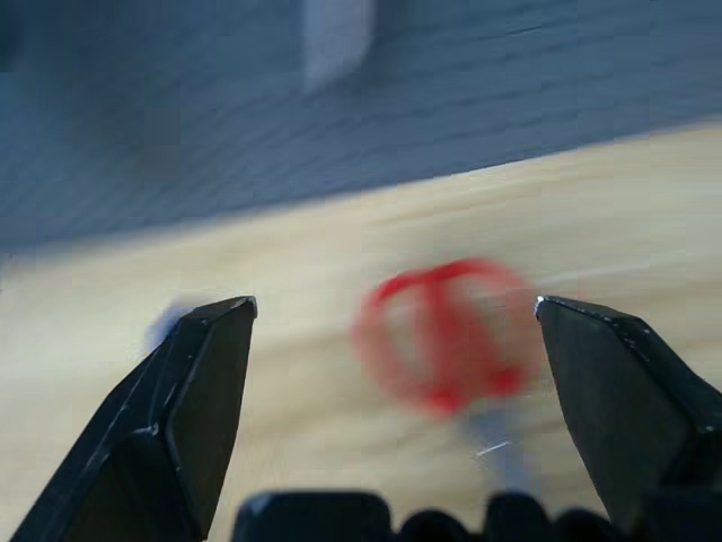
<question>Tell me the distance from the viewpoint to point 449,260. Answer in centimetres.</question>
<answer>Looks like 26.0 cm.</answer>
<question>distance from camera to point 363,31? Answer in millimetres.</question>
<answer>It's about 213 mm away.</answer>
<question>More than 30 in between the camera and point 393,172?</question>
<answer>nope</answer>
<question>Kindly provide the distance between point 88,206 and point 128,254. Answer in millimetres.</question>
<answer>Looks like 40 mm.</answer>
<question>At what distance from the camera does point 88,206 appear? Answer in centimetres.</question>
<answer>Somewhere near 29.3 cm.</answer>
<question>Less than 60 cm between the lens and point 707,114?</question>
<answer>yep</answer>
